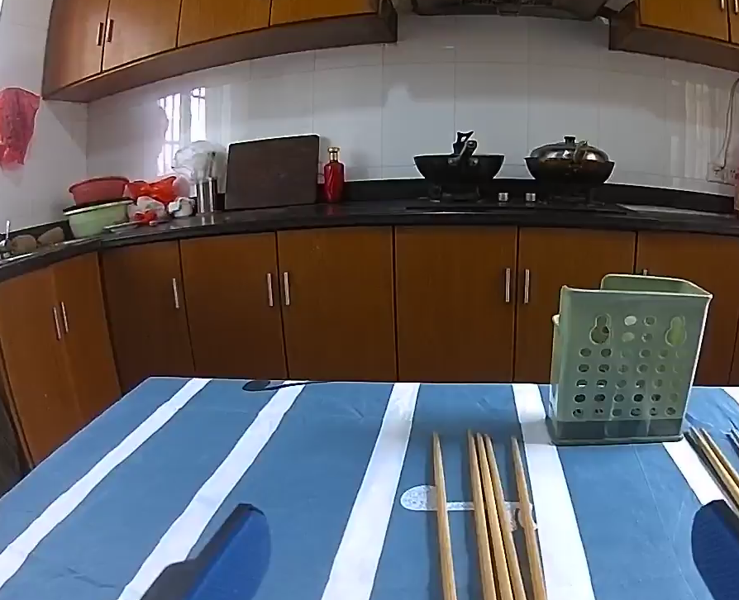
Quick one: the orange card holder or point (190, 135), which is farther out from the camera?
The camera can't see the orange card holder from here.
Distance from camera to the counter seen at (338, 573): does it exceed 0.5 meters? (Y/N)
N
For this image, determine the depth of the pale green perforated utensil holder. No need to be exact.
0.4 meters
